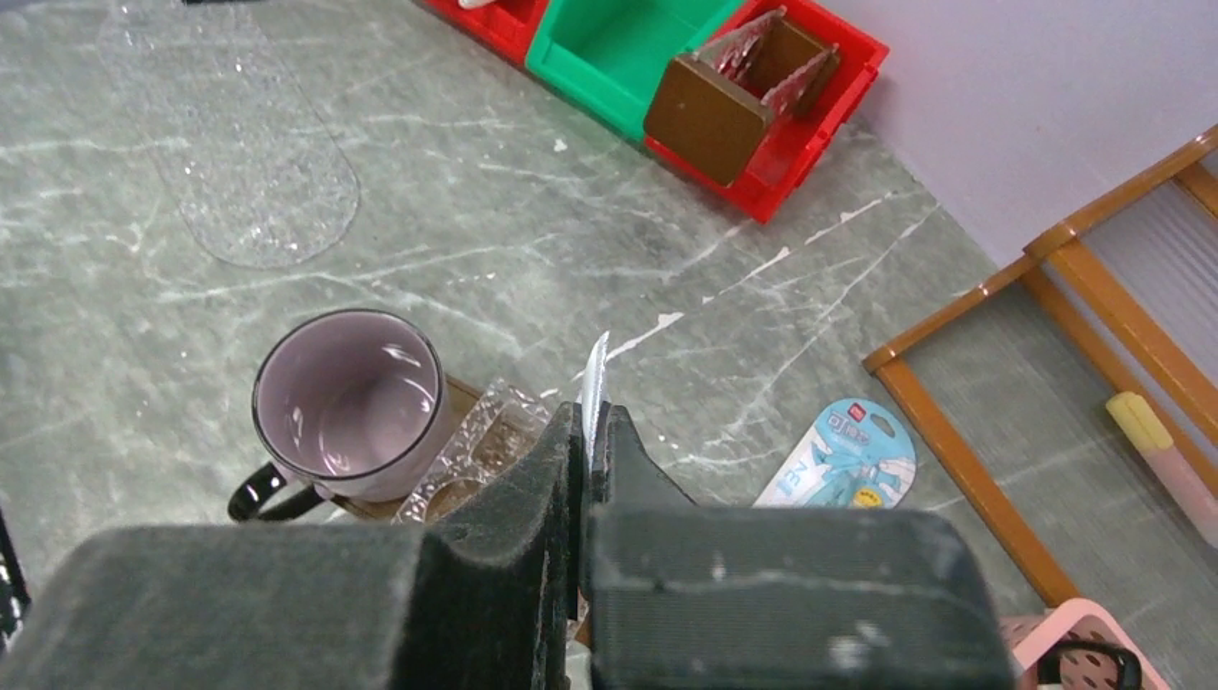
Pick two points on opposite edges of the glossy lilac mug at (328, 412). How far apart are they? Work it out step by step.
Physical size: about 8.9 cm
Endpoints: (254, 426), (446, 390)
Size in pixels = sqrt((446 - 254)^2 + (426 - 390)^2) = 195 px
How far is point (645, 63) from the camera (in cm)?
56.9
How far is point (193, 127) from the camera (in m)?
0.48
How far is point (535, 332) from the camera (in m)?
0.45
